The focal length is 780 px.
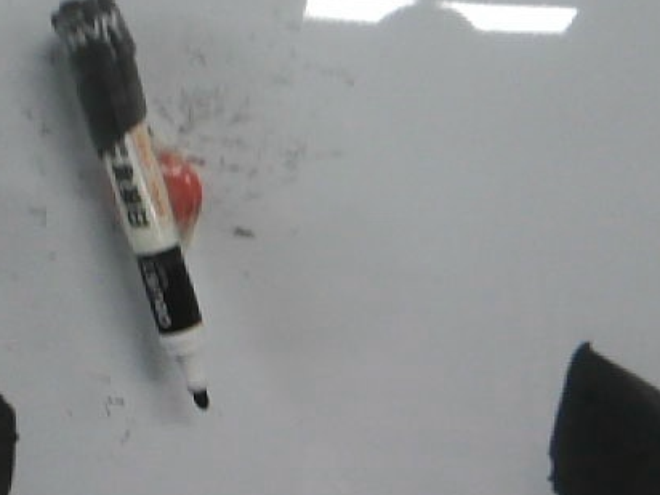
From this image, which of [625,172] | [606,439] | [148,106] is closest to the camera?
[606,439]

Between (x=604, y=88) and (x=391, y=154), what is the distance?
0.074 m

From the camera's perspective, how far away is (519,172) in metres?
0.271

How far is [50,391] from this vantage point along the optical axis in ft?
0.899

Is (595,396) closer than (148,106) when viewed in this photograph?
Yes

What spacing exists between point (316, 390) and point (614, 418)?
7.82 inches

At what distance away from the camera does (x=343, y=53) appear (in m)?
0.255

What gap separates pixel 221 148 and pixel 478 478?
0.154m

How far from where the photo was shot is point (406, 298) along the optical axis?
0.278 meters

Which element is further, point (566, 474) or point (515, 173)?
point (515, 173)

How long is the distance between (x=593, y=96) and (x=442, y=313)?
0.291 ft

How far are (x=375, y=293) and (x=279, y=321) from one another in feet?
0.115

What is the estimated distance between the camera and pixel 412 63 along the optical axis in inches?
10.15

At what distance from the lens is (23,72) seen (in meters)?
0.247

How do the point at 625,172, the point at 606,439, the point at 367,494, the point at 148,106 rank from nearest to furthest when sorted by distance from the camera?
the point at 606,439, the point at 148,106, the point at 625,172, the point at 367,494

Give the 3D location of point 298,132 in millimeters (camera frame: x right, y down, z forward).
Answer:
(-10, -38, 260)

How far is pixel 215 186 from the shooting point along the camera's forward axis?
262 mm

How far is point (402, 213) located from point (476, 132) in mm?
37

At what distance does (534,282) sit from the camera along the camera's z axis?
0.922 ft

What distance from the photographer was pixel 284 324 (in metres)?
0.276

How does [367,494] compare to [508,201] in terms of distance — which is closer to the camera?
[508,201]

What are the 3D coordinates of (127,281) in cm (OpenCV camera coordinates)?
(-7.0, 1.2, 26.7)

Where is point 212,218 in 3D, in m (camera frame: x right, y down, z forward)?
(-0.040, -0.010, 0.265)
